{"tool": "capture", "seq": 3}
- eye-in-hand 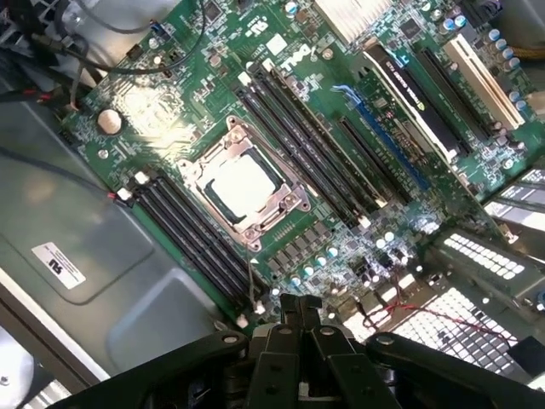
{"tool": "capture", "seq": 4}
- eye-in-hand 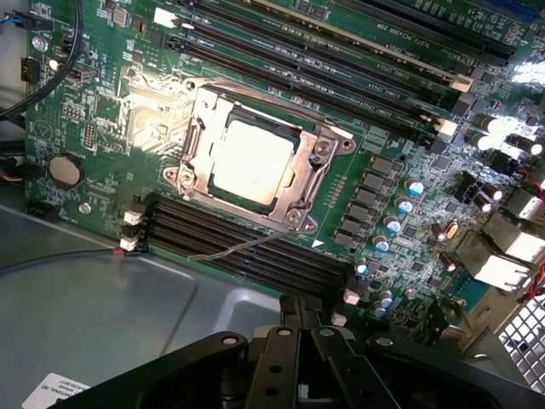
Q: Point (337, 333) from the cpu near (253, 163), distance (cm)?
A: ~11.2 cm.
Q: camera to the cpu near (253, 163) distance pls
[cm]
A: ~19.4 cm.
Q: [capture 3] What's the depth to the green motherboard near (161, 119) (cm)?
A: ~28.1 cm.
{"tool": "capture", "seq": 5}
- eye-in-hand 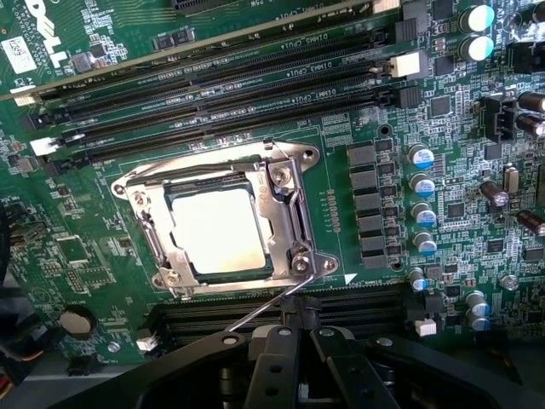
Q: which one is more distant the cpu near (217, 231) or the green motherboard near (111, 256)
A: The green motherboard.
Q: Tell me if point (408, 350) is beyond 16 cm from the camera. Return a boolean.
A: False
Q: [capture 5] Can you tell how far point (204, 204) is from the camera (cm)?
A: ~15.5 cm.
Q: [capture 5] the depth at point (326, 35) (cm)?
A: ~12.3 cm.
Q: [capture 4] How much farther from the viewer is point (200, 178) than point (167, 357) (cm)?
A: ~11.3 cm.
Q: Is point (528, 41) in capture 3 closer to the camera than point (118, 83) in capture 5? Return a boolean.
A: False
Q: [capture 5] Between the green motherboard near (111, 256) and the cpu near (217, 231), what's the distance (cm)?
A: ~7.0 cm.
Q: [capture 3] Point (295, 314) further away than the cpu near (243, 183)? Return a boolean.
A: False
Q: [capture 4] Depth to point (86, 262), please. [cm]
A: ~21.3 cm.
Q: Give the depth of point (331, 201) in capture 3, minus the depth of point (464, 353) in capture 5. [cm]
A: 10.4 cm.
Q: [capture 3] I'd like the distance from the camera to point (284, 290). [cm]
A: ~30.2 cm.
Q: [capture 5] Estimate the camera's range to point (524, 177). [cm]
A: ~13.6 cm.
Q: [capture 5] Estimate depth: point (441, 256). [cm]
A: ~15.7 cm.
